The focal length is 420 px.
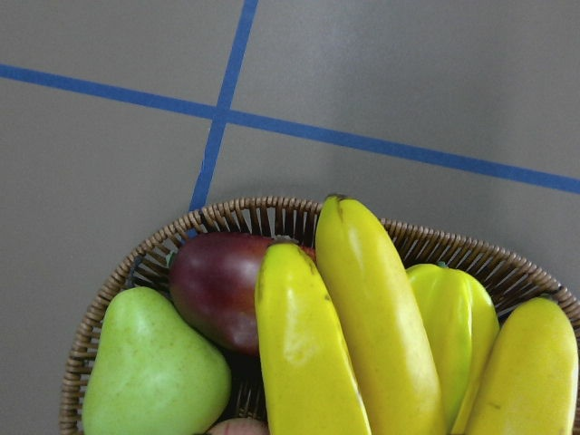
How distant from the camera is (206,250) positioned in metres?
0.224

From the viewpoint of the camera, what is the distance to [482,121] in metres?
0.292

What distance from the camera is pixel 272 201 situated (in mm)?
242

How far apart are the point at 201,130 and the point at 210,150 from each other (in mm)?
16

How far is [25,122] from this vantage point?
0.987 ft

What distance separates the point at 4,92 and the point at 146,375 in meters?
0.241

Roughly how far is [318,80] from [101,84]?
15.7cm

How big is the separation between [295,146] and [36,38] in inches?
8.30

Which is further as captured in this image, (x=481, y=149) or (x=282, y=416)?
(x=481, y=149)

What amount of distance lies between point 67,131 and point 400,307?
0.258 meters

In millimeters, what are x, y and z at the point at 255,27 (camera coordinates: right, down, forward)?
(-26, -138, 307)

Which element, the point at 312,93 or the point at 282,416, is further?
the point at 312,93

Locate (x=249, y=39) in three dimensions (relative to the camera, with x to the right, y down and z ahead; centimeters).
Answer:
(-3.0, -12.9, 30.6)

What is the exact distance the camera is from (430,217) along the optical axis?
28.3 cm

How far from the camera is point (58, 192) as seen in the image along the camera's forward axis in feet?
0.961

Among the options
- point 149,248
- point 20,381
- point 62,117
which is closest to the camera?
point 149,248

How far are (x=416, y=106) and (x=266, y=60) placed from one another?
112 millimetres

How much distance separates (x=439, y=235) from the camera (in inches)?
9.25

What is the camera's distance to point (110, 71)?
305 mm

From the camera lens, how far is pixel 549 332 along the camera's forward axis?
18.7cm

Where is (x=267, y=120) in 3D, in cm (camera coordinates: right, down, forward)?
(-1.6, -6.8, 29.6)

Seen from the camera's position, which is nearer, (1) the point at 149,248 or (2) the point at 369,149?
(1) the point at 149,248

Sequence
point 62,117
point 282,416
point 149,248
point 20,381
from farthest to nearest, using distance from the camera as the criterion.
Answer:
1. point 62,117
2. point 20,381
3. point 149,248
4. point 282,416
